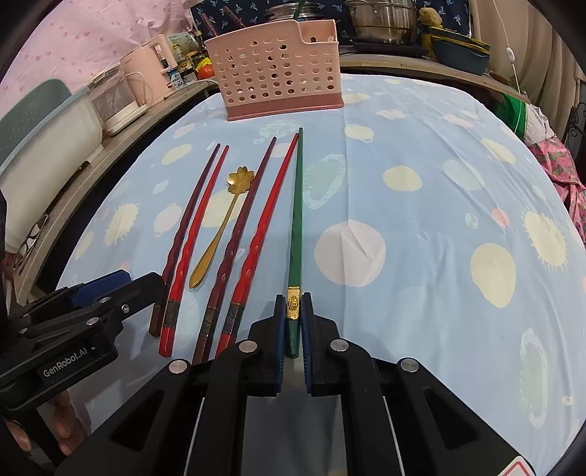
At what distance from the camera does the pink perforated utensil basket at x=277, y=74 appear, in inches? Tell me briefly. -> I'd estimate 9.7 inches.
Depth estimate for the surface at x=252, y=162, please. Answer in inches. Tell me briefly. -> It's about 8.6 inches away.
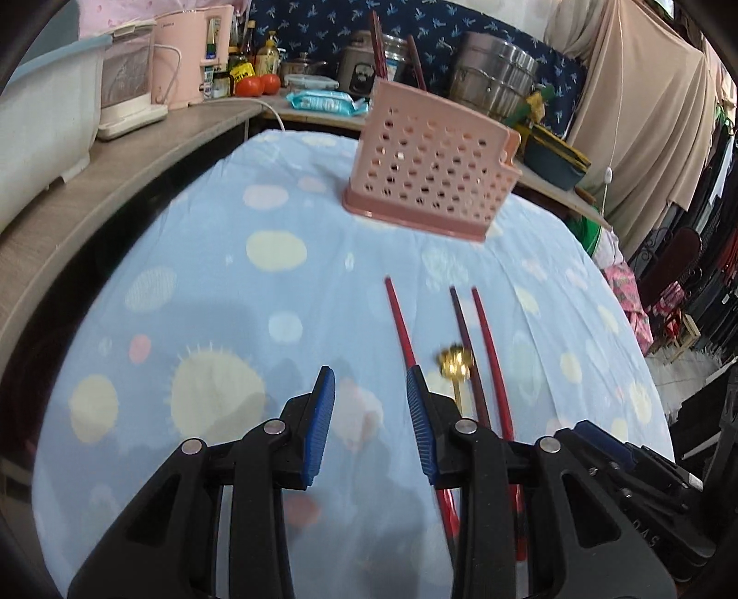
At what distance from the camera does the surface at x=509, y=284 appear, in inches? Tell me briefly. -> I'd estimate 11.1 inches.
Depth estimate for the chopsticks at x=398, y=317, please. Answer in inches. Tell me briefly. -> It's about 8.3 inches away.
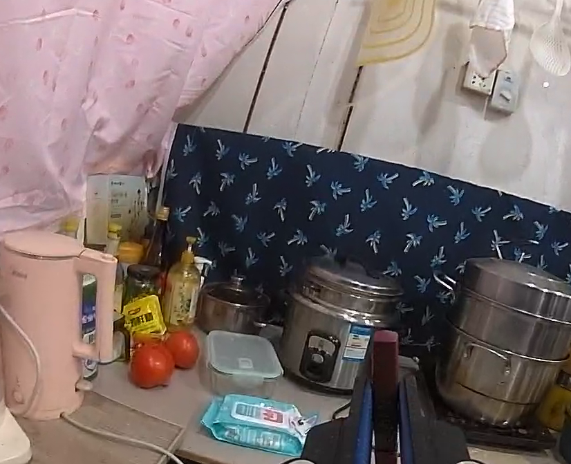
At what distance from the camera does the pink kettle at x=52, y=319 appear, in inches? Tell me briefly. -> I'd estimate 19.9 inches.
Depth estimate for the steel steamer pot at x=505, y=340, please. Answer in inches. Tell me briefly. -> It's about 27.5 inches away.
